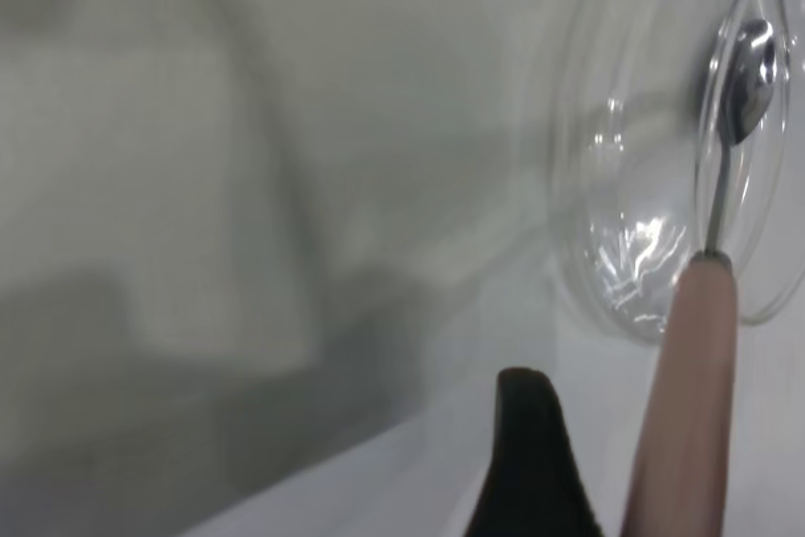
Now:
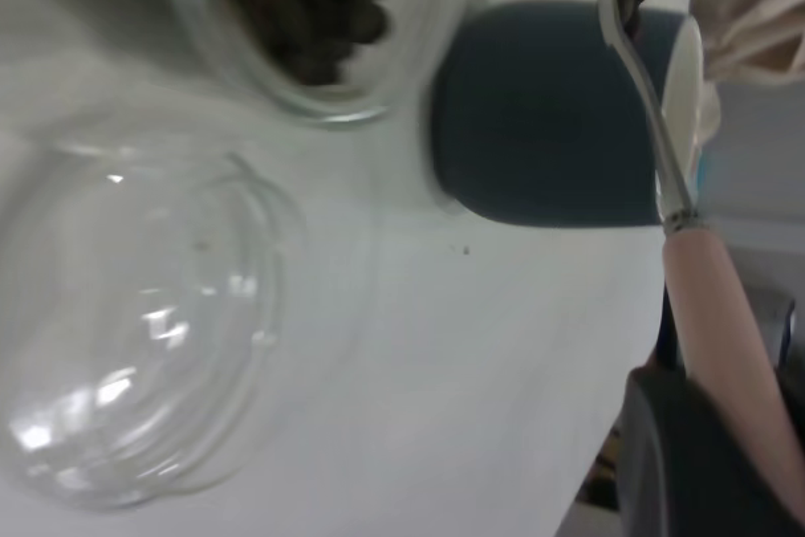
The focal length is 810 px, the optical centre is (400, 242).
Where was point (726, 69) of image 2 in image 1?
out of view
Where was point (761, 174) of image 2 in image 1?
out of view
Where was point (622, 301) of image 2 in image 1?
out of view
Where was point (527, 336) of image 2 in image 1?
out of view
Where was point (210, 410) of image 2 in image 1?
[695, 231]
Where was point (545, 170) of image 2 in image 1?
out of view
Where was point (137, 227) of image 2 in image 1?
out of view
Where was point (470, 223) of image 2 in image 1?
out of view
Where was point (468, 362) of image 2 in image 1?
out of view
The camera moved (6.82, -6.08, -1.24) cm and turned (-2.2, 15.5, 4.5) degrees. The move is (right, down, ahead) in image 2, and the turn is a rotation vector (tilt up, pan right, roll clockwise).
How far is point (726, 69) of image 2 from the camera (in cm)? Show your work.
Match in image 1: out of view, so can't triangulate
Depth by eye ≈ 102.8 cm
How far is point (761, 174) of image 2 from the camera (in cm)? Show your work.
Match in image 1: out of view, so can't triangulate
Depth by eye ≈ 131.7 cm
